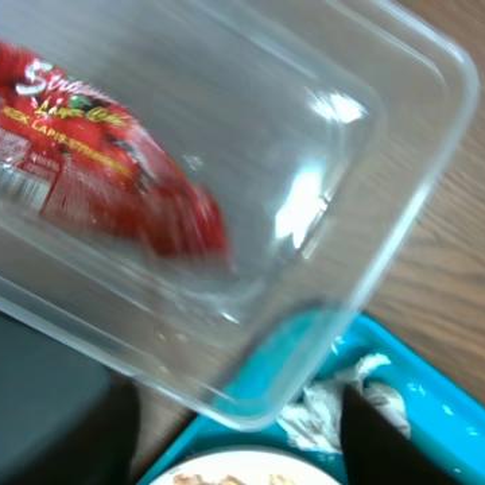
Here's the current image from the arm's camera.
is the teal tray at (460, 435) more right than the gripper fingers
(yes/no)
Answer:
yes
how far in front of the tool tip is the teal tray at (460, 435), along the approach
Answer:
Looks like 14.4 cm.
